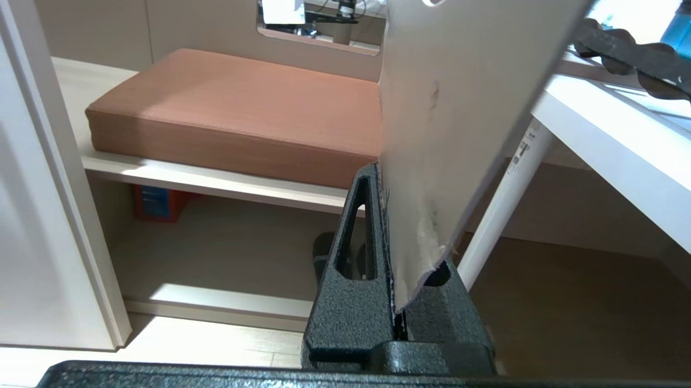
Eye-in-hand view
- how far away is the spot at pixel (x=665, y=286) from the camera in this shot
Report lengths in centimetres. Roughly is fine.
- It's about 125cm away.
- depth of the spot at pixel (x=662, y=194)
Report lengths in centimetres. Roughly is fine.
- 24cm from the camera.
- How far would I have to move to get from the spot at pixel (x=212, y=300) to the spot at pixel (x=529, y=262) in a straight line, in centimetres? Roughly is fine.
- It comes to 103cm.
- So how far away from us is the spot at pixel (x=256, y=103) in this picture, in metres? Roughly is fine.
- The spot at pixel (x=256, y=103) sits about 0.71m away.
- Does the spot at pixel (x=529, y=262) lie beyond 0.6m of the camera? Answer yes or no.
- Yes.
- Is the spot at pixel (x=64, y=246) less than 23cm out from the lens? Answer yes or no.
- No.
